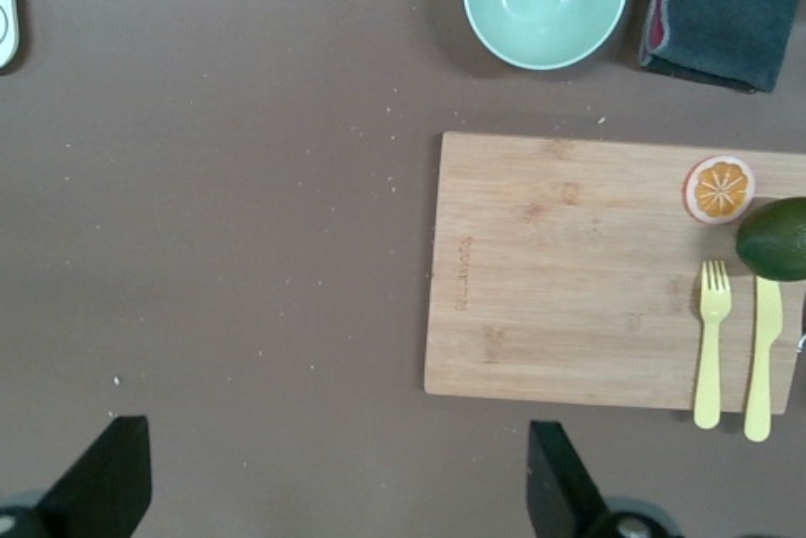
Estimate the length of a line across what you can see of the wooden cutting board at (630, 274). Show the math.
True size ≈ 23.7 cm
Edge pixels: (622, 404), (639, 144)
Size in pixels = √((639 − 622)² + (404 − 144)²) = 261 px
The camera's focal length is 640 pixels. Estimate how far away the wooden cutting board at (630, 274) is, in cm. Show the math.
Depth = focal length × true size / size in pixels = 640 × 23.7 / 261 = 58.1 cm
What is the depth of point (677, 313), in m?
0.56
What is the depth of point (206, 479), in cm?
62.7
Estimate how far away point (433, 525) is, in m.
0.63
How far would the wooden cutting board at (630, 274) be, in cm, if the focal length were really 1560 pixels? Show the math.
Depth = focal length × true size / size in pixels = 1560 × 23.7 / 261 = 141.7 cm
